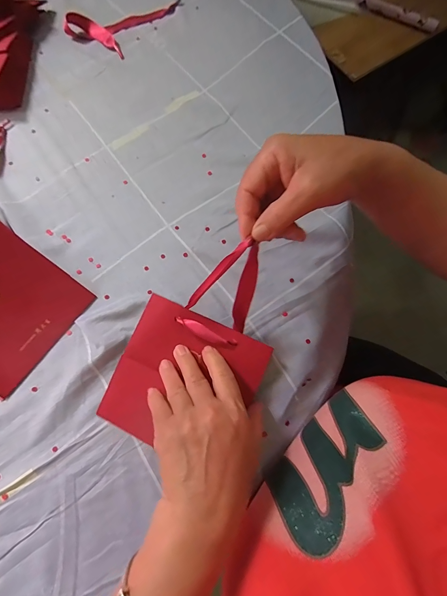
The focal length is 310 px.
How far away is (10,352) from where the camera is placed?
0.318 m

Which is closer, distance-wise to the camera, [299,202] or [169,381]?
[299,202]

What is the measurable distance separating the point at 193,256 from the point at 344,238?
18.6cm

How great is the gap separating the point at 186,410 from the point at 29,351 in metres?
0.195

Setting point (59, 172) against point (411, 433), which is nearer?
point (411, 433)

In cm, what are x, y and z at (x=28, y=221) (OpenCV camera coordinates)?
(-24.3, -9.5, 37.9)

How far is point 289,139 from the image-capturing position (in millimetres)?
235

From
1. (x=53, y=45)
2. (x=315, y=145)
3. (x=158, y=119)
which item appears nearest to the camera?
(x=315, y=145)

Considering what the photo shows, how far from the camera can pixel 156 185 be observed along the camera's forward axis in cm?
40.1

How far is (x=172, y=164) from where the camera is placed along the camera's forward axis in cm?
41.1

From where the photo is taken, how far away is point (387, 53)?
999mm

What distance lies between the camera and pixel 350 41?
1.042 metres

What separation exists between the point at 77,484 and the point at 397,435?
0.290 metres

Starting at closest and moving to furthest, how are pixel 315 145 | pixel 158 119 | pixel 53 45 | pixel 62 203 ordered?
pixel 315 145 < pixel 62 203 < pixel 158 119 < pixel 53 45

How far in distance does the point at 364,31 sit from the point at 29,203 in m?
1.228

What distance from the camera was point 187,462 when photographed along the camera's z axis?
22.0 cm

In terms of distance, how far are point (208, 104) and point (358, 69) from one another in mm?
936

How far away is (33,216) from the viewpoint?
1.256ft

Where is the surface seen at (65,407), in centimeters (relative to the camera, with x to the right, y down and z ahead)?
(-16.1, 11.2, 31.1)

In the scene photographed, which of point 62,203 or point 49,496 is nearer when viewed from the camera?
point 49,496

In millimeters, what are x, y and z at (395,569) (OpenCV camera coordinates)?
(96, 151, 170)

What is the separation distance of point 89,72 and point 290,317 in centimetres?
48.1

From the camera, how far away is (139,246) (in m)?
0.371
